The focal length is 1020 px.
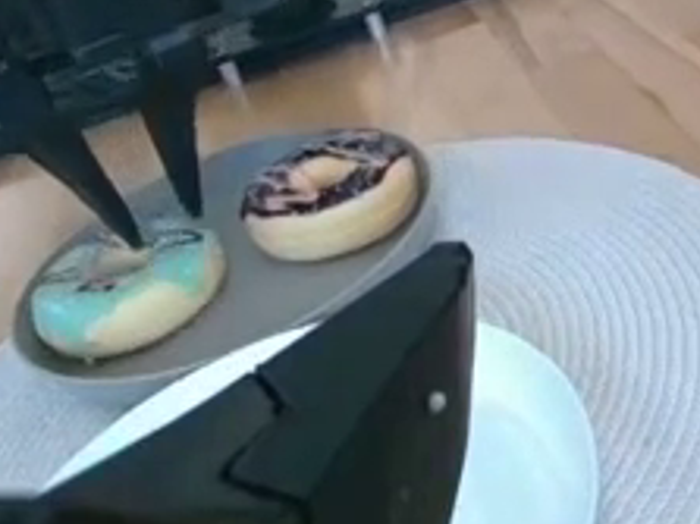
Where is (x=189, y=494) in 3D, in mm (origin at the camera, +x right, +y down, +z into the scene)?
(-9, 13, 64)

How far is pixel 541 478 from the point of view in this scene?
31.4 cm

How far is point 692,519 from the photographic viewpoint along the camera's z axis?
293 millimetres

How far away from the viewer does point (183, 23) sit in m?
0.45

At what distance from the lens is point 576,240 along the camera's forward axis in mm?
429

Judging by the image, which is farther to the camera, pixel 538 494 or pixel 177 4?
pixel 177 4

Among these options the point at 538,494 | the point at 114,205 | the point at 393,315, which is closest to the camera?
the point at 393,315

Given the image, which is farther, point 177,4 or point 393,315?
point 177,4

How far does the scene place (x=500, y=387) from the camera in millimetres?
349

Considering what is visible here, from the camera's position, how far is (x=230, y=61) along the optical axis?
2.470 feet

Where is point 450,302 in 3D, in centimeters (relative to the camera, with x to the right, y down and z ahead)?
(0.9, 0.4, 9.2)

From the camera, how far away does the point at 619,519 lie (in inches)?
11.96

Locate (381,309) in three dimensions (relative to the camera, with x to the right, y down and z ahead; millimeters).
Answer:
(3, 4, 90)

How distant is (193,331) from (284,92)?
0.886 feet

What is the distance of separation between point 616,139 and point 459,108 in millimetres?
117

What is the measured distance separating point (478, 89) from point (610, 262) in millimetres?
216

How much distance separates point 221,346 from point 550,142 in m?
0.19

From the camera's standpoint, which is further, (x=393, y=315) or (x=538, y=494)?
(x=538, y=494)

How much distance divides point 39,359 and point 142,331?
0.134 ft

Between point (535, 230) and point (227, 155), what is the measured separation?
0.19 metres

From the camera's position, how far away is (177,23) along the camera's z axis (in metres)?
0.45

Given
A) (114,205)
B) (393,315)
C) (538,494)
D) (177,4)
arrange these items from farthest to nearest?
(114,205) → (177,4) → (538,494) → (393,315)

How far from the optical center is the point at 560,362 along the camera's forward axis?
1.214 feet
